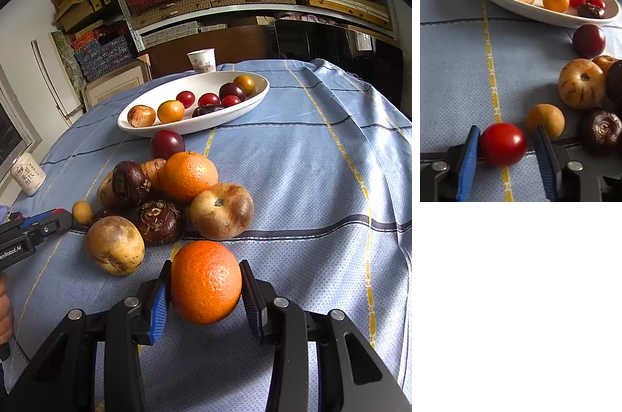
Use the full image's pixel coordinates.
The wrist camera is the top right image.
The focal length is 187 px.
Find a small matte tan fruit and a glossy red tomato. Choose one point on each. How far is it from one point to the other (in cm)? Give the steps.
Small matte tan fruit: pixel (545, 121), depth ≈ 12.8 cm
Glossy red tomato: pixel (502, 144), depth ≈ 10.8 cm
Gap across the image ≈ 3.1 cm
Depth gap = 12.8 − 10.8 = 2.0 cm
Distance = √(gap across the image² + depth gap²) = √(3.1² + 2.0²) = 3.7 cm
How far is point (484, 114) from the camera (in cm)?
14.9
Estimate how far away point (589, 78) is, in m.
0.149
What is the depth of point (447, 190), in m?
0.064
